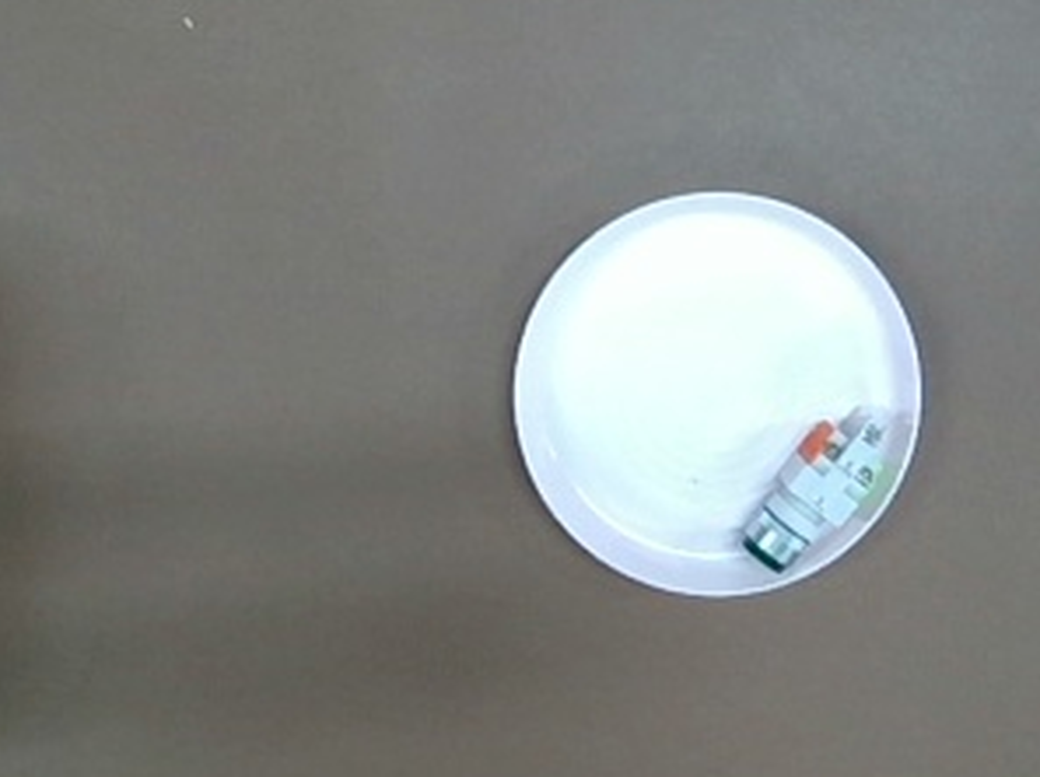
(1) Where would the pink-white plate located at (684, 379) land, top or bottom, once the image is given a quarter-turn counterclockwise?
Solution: top
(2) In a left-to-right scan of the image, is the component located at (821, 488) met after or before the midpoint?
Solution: after
